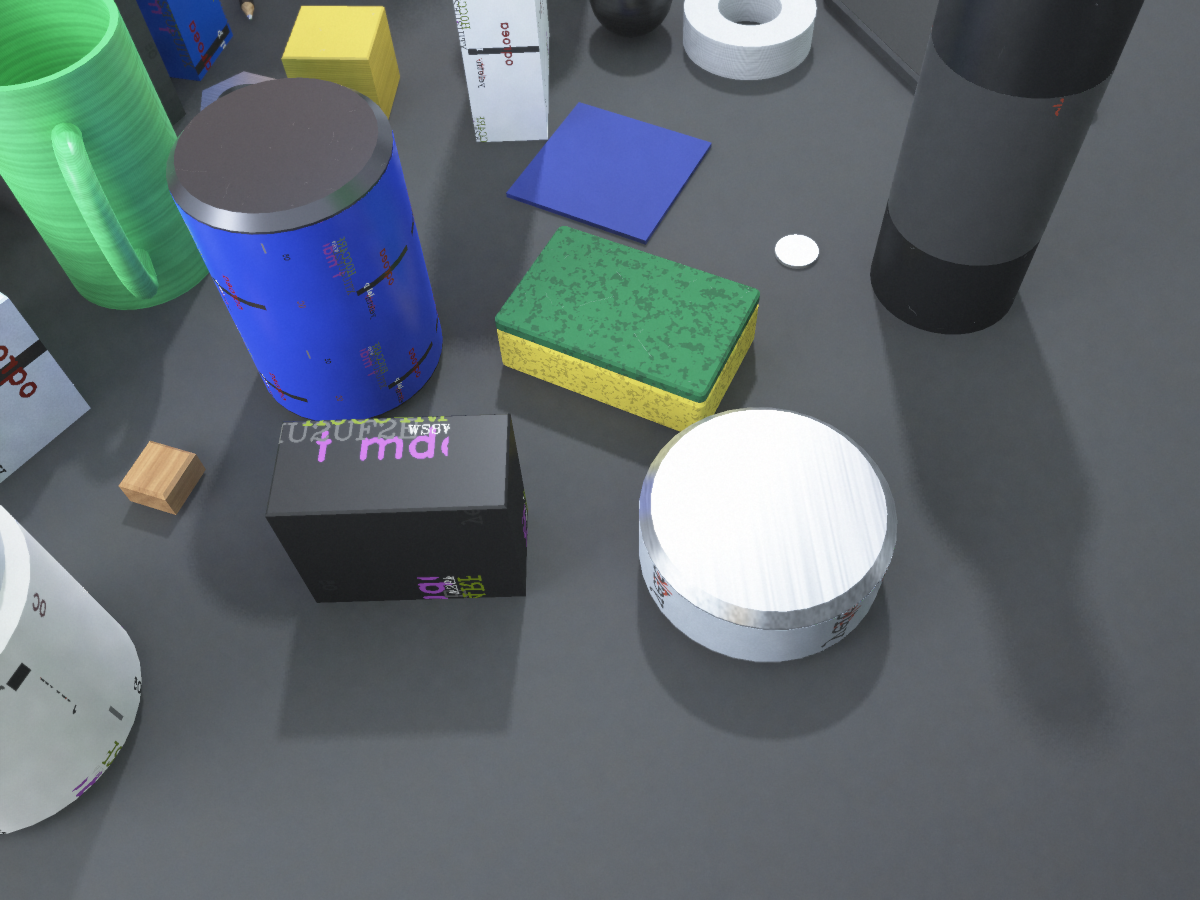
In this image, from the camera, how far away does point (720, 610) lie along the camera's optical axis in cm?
32.6

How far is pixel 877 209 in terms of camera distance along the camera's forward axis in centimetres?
46.7

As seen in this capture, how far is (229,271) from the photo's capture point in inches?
13.48

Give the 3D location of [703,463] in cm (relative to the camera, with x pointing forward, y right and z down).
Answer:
(35.3, 3.5, 0.5)

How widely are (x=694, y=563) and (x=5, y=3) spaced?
331 millimetres

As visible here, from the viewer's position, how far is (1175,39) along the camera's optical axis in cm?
52.7

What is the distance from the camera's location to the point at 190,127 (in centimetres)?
34.5

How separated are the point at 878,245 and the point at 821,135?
94 mm

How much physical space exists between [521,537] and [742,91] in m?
0.278

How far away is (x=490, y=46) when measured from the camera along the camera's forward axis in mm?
457

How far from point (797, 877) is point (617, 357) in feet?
0.611

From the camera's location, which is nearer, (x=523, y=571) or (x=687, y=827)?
(x=687, y=827)

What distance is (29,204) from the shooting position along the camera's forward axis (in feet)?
1.329

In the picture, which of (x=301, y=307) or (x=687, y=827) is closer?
(x=687, y=827)

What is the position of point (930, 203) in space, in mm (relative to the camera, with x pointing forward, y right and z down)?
(380, 120, -90)

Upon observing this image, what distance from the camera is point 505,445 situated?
0.328 meters

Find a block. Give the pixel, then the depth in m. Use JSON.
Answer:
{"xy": [162, 477], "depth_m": 0.384}

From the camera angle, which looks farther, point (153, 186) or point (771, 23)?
point (771, 23)
